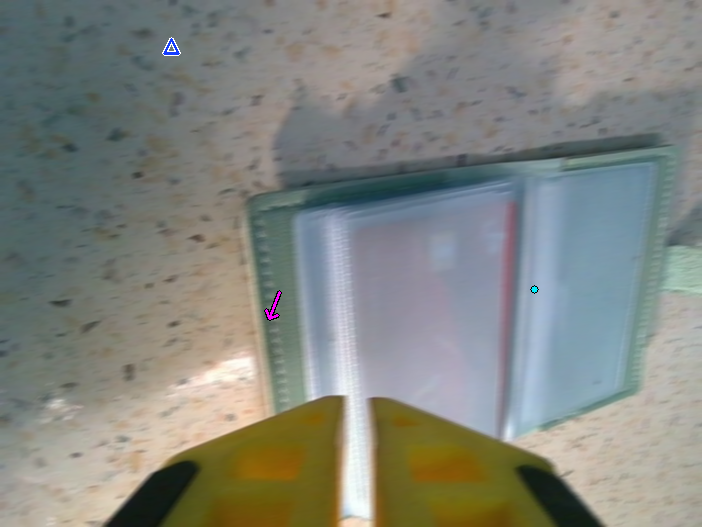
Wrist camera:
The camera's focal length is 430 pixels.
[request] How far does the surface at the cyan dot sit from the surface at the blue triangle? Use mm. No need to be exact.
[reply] Around 124mm
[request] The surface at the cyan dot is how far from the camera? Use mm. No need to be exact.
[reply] Around 141mm
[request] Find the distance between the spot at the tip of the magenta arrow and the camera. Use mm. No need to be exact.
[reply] Around 110mm
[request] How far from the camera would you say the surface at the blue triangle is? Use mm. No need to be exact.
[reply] Around 87mm
